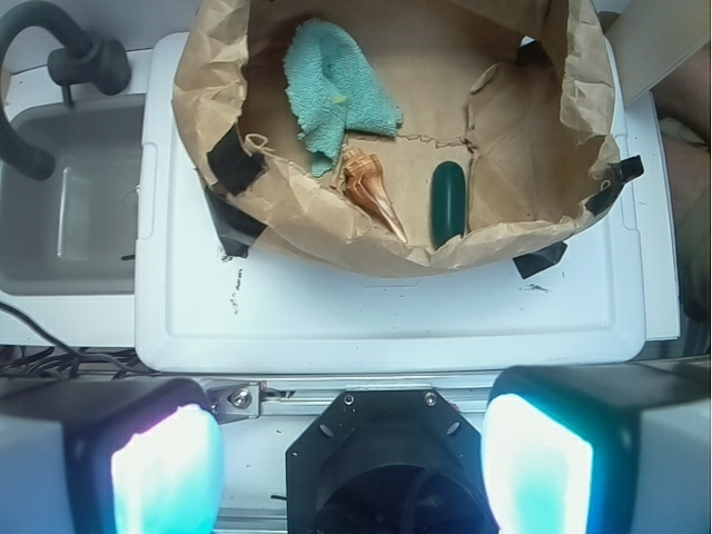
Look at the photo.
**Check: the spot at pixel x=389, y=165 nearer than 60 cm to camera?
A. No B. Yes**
B. Yes

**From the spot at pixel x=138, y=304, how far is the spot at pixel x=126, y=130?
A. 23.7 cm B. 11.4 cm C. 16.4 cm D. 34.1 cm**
C. 16.4 cm

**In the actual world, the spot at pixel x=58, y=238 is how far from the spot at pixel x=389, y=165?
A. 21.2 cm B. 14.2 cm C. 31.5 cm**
C. 31.5 cm

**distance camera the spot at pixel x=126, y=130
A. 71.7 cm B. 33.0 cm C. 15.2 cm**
B. 33.0 cm

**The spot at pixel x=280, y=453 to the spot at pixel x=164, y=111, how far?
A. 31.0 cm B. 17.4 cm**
A. 31.0 cm

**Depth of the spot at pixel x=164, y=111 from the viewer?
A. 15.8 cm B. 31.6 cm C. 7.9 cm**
B. 31.6 cm

